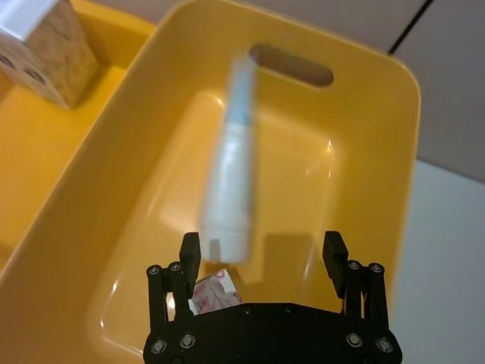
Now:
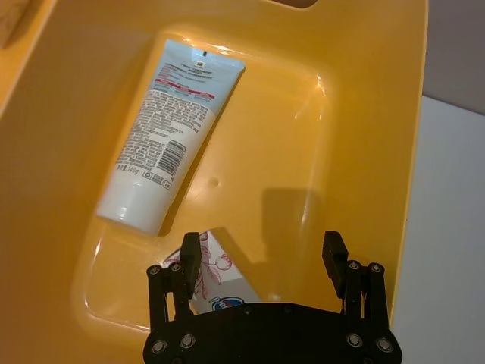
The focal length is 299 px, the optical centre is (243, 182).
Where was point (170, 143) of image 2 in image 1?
moved
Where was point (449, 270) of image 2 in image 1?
[462, 331]
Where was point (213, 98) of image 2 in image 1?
moved
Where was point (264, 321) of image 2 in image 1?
on the gripper
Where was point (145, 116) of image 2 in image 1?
moved
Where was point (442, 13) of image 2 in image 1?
[444, 103]
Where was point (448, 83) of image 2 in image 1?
[452, 155]
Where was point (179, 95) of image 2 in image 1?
moved
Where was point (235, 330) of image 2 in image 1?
on the gripper
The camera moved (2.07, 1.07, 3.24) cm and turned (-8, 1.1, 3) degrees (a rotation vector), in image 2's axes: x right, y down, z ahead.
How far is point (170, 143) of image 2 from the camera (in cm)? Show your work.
In image 1: it moved, so can't triangulate
Depth: about 23.0 cm
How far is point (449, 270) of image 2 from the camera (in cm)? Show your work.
In image 1: (462, 331)
Lens distortion: small
With the camera's turn undone = (462, 331) rotated by (8, -1.1, -3) degrees = (448, 270)
Shift in x = 448 - 449 = -1 px, too small to triangulate
Depth: about 29.0 cm
